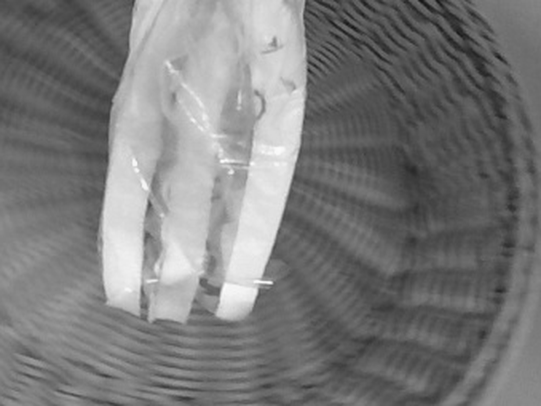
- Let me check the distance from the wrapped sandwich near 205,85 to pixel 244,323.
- 0.171 m
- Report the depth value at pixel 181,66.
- 0.138 m
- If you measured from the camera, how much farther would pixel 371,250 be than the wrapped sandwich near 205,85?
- 0.172 m
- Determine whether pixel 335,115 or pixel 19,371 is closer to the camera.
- pixel 19,371
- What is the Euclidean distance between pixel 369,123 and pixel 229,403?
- 0.150 m
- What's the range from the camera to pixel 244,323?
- 0.289 m
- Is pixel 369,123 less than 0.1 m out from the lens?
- no
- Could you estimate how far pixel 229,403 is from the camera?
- 0.276 m
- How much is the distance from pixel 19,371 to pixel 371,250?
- 0.169 m
